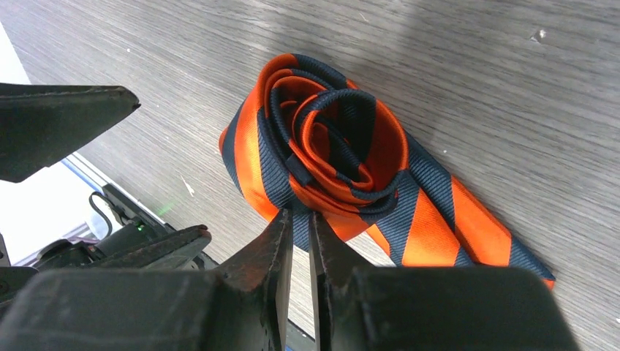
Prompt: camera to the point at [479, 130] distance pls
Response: 4.9 in

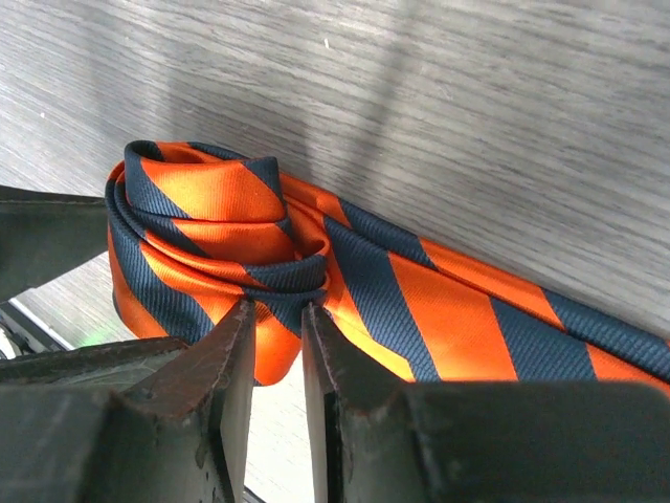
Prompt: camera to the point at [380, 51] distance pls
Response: 4.6 in

